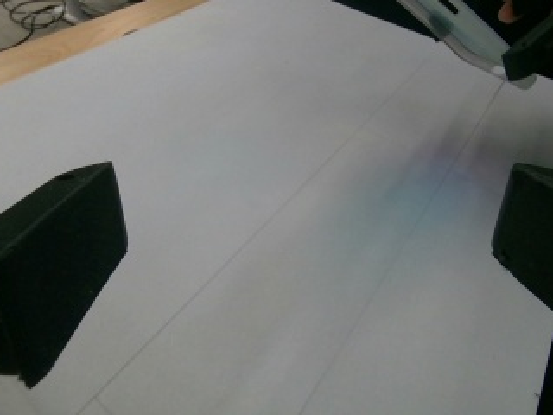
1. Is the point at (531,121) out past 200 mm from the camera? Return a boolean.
true
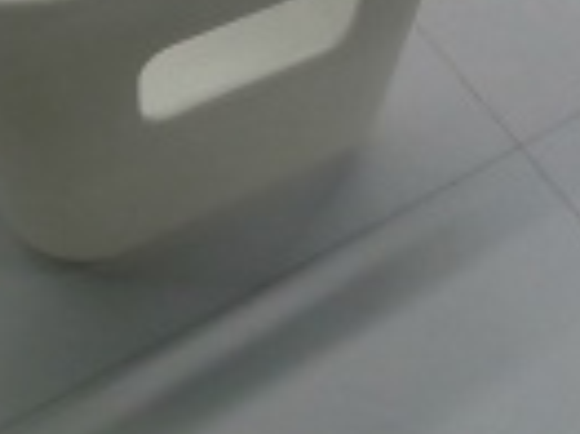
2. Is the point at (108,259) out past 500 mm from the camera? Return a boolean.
false
